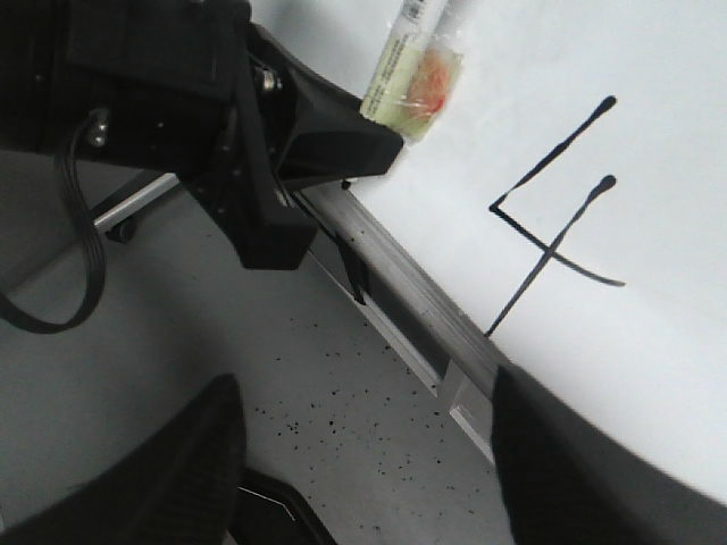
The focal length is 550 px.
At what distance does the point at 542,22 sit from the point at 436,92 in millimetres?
48

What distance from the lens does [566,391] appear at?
0.23m

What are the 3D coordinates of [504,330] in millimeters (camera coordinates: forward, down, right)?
(245, 31, 60)

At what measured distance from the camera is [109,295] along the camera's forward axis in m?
1.26

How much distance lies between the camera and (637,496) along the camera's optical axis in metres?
0.07

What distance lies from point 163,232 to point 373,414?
65.4cm

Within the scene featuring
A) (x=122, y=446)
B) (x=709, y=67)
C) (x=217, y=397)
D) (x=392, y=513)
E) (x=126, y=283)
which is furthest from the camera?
(x=126, y=283)

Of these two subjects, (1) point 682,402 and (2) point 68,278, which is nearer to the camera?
(1) point 682,402

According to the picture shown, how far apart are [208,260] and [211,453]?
124.2 centimetres

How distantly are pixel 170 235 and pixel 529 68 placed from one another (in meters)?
1.21

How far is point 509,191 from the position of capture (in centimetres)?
23.6

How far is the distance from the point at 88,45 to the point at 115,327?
1.19 meters

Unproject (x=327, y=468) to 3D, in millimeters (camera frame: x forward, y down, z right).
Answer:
(1090, 405, -78)

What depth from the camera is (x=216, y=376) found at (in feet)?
3.87

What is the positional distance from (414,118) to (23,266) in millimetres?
1266

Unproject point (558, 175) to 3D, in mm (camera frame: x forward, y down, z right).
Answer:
(223, -34, 76)

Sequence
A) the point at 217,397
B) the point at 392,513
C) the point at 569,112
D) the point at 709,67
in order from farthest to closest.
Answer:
the point at 392,513 > the point at 569,112 > the point at 709,67 > the point at 217,397

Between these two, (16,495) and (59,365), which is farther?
(59,365)

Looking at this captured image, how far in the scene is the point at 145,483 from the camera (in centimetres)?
7.4

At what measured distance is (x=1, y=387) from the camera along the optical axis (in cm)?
119.4

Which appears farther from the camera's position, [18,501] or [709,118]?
[18,501]

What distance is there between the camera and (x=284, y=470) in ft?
3.59

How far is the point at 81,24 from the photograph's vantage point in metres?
0.16
